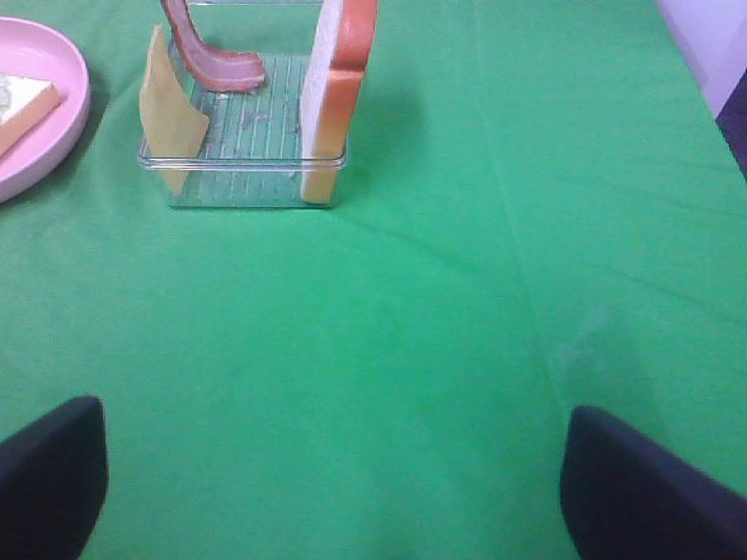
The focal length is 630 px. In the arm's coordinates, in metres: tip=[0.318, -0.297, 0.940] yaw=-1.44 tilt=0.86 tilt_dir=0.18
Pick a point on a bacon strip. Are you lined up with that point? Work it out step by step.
Bacon strip: at (220, 70)
Where the gripper would land if lowered vertically: (358, 556)
Error right in the picture ≈ -0.102 m
Error up in the picture ≈ 0.359 m
Picture right, in the arm's axes = (cos(yaw), sin(yaw)) = (cos(-1.44), sin(-1.44)) = (0.130, -0.991)
Picture up, in the arm's axes = (-sin(yaw), cos(yaw)) = (0.991, 0.130)
Move = error right * picture right + error up * picture up = -0.102 * (0.130, -0.991) + 0.359 * (0.991, 0.130) = (0.343, 0.148) m
Goal = tip + move = (0.318, -0.297) + (0.343, 0.148) = (0.661, -0.149) m
Distance to move = sqrt(0.343^2 + 0.148^2) = 0.374 m
Lined up (within 0.02 m)? 0.374 >= 0.02, so no
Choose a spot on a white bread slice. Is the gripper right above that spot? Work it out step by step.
White bread slice: at (347, 22)
Where the gripper would land if lowered vertically: (358, 556)
Error right in the picture ≈ 0.001 m
Error up in the picture ≈ 0.255 m
Picture right, in the arm's axes = (cos(yaw), sin(yaw)) = (cos(-1.44), sin(-1.44)) = (0.130, -0.991)
Picture up, in the arm's axes = (-sin(yaw), cos(yaw)) = (0.991, 0.130)
Move = error right * picture right + error up * picture up = 0.001 * (0.130, -0.991) + 0.255 * (0.991, 0.130) = (0.253, 0.032) m
Goal = tip + move = (0.318, -0.297) + (0.253, 0.032) = (0.571, -0.265) m
Distance to move = sqrt(0.253^2 + 0.032^2) = 0.255 m
Lined up (within 0.02 m)? 0.255 >= 0.02, so no
